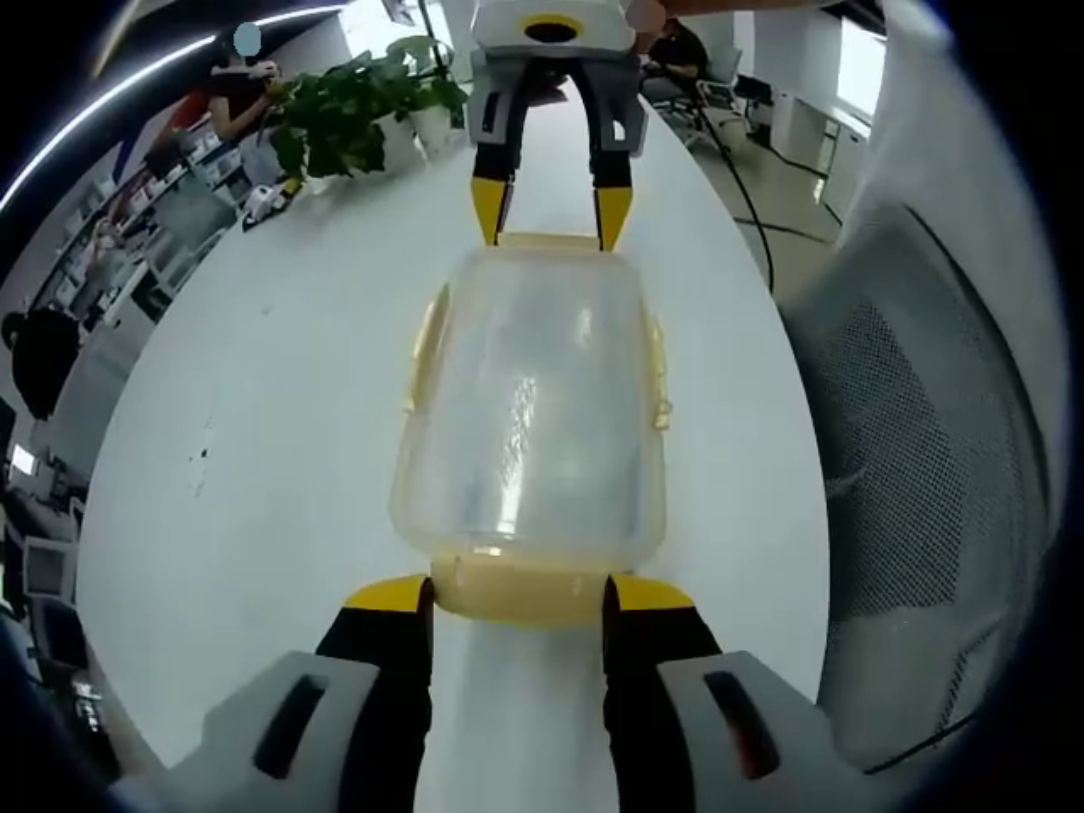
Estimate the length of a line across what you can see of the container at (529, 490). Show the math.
Actual span ~ 12.9 cm
Edges: (406, 425), (660, 433)
Apparent span = sqrt((660 - 406)**2 + (433 - 425)**2) = 254 px
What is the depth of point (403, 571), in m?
0.206
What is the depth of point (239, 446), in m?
0.273
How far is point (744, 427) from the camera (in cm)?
22.8
